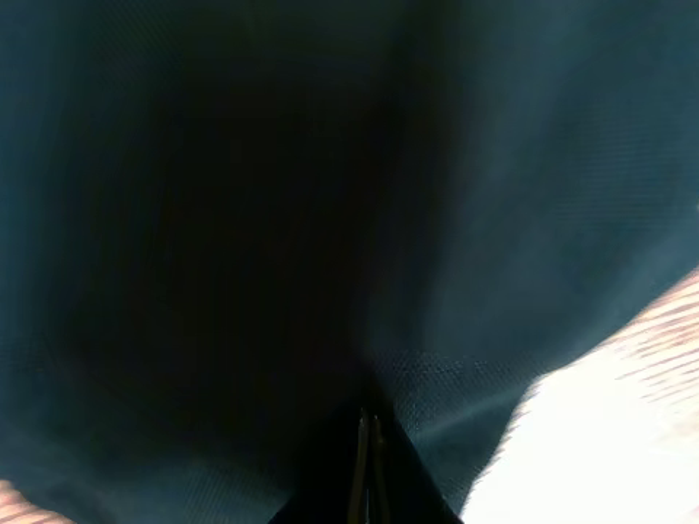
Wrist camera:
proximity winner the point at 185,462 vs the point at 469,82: the point at 469,82
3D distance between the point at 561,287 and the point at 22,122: 14.9 cm
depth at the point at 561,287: 14.1 cm
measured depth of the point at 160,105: 11.6 cm
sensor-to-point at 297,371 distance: 13.9 cm
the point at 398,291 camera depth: 13.5 cm
